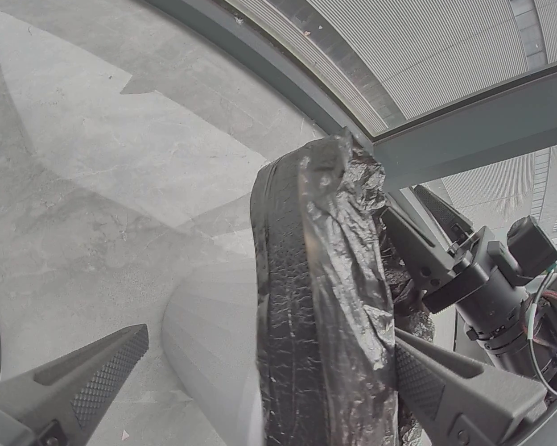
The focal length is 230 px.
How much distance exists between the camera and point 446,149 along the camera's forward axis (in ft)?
1.461

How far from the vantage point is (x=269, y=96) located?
41.9cm

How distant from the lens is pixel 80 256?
0.695 feet

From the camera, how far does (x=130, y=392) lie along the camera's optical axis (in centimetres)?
21.5

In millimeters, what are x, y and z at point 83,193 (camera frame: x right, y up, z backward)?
(-237, 34, -221)

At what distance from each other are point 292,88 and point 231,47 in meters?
0.147

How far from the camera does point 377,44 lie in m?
0.389

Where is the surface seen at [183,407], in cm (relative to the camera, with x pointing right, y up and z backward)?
(-12.3, -25.4, -24.8)

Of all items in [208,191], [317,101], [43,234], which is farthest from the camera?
[317,101]

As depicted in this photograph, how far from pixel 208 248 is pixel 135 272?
106 millimetres

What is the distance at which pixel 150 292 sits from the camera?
25.7 cm

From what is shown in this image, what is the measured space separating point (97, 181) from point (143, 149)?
0.076m

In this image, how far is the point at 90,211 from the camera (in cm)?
22.5

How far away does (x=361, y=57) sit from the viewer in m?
0.424

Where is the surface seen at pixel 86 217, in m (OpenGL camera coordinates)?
(-0.230, 0.005, -0.222)

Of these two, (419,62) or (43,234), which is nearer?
(43,234)

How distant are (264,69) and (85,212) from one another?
1.293 feet

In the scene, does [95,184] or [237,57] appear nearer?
[95,184]

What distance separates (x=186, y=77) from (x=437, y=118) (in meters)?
0.567

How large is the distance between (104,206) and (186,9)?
364 millimetres

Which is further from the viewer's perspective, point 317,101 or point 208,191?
point 317,101

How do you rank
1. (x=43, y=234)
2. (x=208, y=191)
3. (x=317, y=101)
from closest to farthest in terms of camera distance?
(x=43, y=234) → (x=208, y=191) → (x=317, y=101)

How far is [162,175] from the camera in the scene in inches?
11.42
